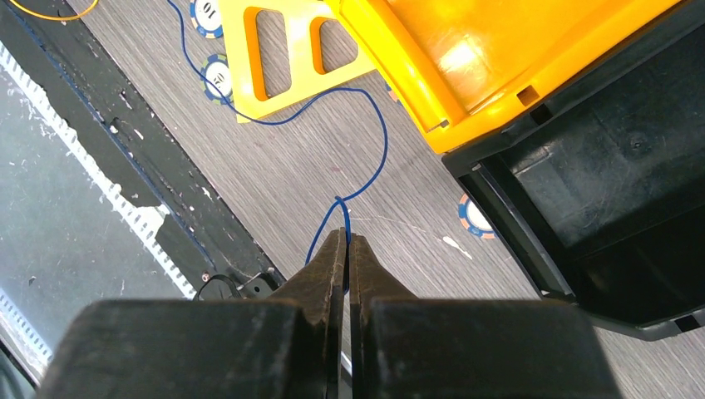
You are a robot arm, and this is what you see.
From where this photo was taken, how far away is pixel x=372, y=62?
(A) 47 cm (B) 23 cm
Answer: B
What's the camera's distance to pixel x=574, y=28?
(A) 8 cm (B) 12 cm (C) 20 cm (D) 32 cm
Answer: C
Which one is more distant from the lens: pixel x=263, y=187 or pixel x=463, y=214?
(A) pixel x=463, y=214 (B) pixel x=263, y=187
Answer: B
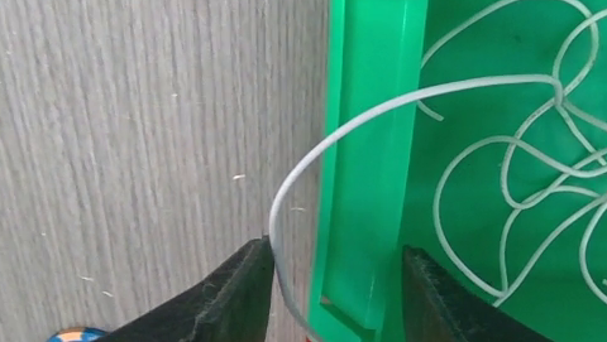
From where this photo was taken, how far away is pixel x=458, y=129?
(A) 17 cm (B) 69 cm (C) 34 cm
Answer: A
What's the camera's distance to pixel x=560, y=160?
(A) 17 cm (B) 29 cm (C) 10 cm
Answer: A
Which one is more distant from the lens: pixel x=431, y=336 or pixel x=39, y=285?
(A) pixel x=39, y=285 (B) pixel x=431, y=336
Answer: A
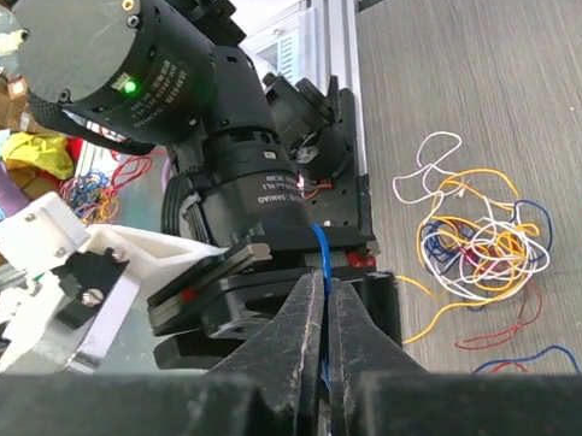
From where this photo was taken, how far away is pixel x=463, y=31?
(A) 15 cm (B) 30 cm (C) 59 cm
Answer: C
What's the camera's distance to pixel x=166, y=192?
(A) 26 cm (B) 47 cm
Answer: A
Which one is more distant from the lens: pixel x=324, y=180 or pixel x=51, y=57?
(A) pixel x=51, y=57 (B) pixel x=324, y=180
Answer: B
